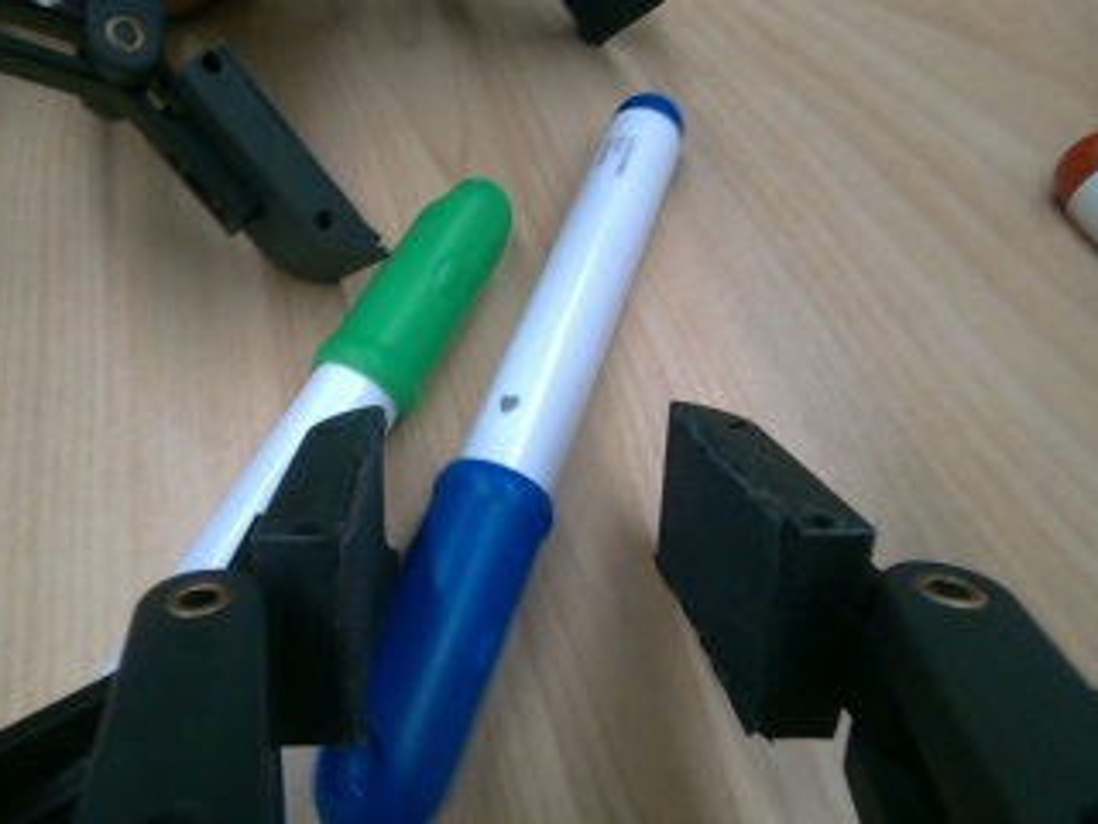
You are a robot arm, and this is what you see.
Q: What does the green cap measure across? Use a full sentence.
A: The real width of the green cap is roughly 1.5 centimetres.
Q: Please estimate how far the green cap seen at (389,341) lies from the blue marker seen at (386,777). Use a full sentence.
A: The distance of the green cap seen at (389,341) from the blue marker seen at (386,777) is about 5.9 centimetres.
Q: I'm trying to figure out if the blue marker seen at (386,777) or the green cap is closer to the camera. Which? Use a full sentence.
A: Checking the blue marker seen at (386,777) against the green cap, the one with less depth is the blue marker.
